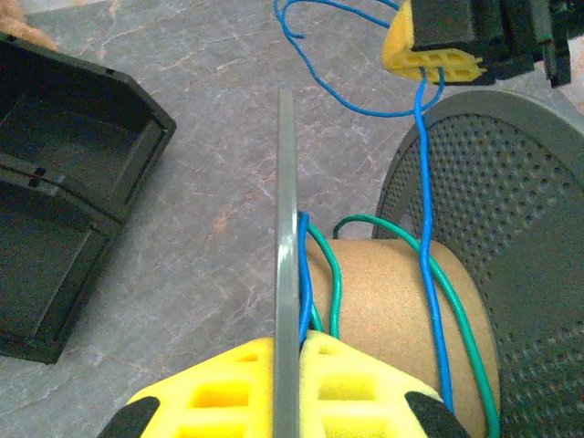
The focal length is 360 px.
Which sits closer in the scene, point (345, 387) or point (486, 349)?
point (345, 387)

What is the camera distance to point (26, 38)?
350 mm

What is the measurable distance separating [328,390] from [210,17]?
20.45 inches

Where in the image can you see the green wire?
(337, 292)

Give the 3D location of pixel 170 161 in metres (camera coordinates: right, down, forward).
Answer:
(-0.126, -0.062, 0.384)

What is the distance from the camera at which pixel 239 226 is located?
370 mm

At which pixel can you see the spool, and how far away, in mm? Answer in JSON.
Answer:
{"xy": [383, 292], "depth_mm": 131}

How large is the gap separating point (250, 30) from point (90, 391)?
0.453 m

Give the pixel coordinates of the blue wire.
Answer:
[423,156]

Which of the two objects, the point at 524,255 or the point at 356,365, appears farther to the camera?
the point at 524,255

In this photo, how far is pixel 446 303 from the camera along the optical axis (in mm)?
133

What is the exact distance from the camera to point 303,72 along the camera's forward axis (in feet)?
1.535

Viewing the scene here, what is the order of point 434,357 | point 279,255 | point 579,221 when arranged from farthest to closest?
1. point 434,357
2. point 579,221
3. point 279,255

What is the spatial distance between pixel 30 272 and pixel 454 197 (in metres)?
0.345

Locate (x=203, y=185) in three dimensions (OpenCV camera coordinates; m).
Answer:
(-0.089, -0.036, 0.380)

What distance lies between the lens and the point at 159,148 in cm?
35.3

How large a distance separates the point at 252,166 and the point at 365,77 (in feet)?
0.707

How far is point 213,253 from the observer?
13.94 inches

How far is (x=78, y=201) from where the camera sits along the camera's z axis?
285 millimetres

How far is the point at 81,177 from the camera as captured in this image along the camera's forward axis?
0.358 m
